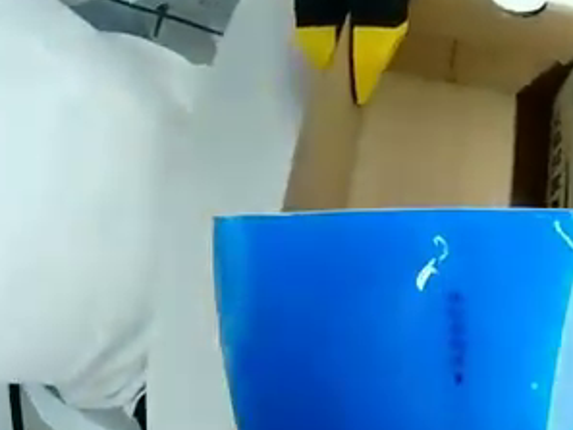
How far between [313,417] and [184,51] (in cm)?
42.9

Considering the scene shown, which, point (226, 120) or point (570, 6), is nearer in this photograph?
point (570, 6)

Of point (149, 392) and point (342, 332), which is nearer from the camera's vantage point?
point (342, 332)

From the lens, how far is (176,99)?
360 millimetres

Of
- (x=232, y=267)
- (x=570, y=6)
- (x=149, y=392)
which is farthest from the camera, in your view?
(x=149, y=392)

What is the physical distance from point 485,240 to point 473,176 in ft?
0.599

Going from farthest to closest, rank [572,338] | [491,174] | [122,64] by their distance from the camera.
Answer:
[122,64], [491,174], [572,338]

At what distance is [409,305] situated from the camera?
6.3 centimetres

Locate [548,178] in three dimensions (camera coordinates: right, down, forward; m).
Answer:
(0.153, -0.026, 0.205)

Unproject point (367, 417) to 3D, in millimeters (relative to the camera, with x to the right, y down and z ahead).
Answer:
(12, 34, 62)

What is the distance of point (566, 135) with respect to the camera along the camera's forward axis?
0.178 m

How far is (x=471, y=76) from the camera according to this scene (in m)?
0.225

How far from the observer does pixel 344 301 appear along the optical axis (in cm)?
6.8

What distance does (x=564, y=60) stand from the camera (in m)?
0.174

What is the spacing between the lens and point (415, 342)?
61 mm

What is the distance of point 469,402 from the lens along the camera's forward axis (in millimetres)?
55

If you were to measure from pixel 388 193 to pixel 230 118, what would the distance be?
12.3cm

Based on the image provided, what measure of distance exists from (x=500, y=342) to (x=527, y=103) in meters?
0.228

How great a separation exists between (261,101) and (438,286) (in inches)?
9.29

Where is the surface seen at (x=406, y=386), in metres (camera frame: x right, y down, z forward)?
(0.018, 0.028, 0.060)

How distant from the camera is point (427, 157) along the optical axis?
0.232 metres

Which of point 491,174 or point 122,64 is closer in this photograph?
point 491,174

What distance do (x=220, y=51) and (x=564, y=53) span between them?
0.781 feet
